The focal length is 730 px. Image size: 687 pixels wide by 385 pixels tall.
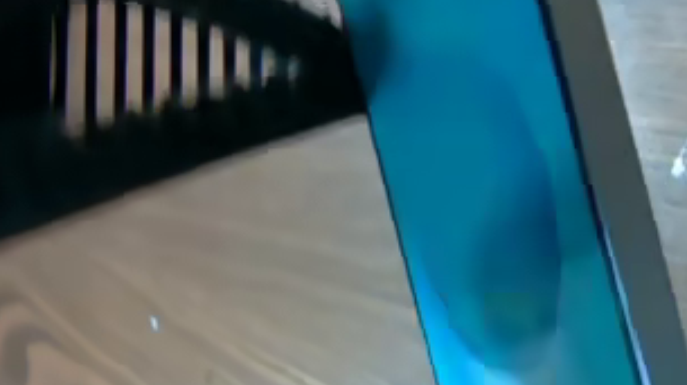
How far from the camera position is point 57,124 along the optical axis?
0.452ft

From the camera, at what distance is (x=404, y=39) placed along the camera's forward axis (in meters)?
0.11

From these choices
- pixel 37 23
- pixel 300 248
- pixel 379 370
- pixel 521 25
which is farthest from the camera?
pixel 300 248

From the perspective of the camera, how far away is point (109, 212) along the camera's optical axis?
52.5 cm

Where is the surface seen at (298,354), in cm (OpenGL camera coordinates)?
(-2.2, -8.3, -37.6)

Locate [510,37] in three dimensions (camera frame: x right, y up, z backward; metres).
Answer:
(0.020, 0.018, -0.086)

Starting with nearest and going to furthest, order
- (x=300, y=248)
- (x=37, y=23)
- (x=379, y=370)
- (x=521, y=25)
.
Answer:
(x=521, y=25) → (x=37, y=23) → (x=379, y=370) → (x=300, y=248)

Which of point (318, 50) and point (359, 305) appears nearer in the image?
point (318, 50)

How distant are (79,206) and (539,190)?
86mm

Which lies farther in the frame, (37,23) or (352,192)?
(352,192)

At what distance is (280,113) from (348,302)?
217 millimetres

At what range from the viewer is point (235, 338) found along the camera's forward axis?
41.7 centimetres

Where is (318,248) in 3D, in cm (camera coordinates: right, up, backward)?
(-1.1, -2.8, -36.6)

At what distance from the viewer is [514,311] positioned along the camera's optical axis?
0.10 metres

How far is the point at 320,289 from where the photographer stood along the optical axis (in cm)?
36.4

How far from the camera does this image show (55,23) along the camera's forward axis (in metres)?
0.14

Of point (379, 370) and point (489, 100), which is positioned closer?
point (489, 100)

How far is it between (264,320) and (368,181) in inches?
4.21

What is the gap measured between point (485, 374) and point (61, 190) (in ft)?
0.26

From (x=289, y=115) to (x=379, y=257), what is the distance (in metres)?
0.20

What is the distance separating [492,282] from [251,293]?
1.031 ft

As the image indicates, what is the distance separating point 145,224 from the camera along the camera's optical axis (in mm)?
490

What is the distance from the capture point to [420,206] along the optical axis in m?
0.12
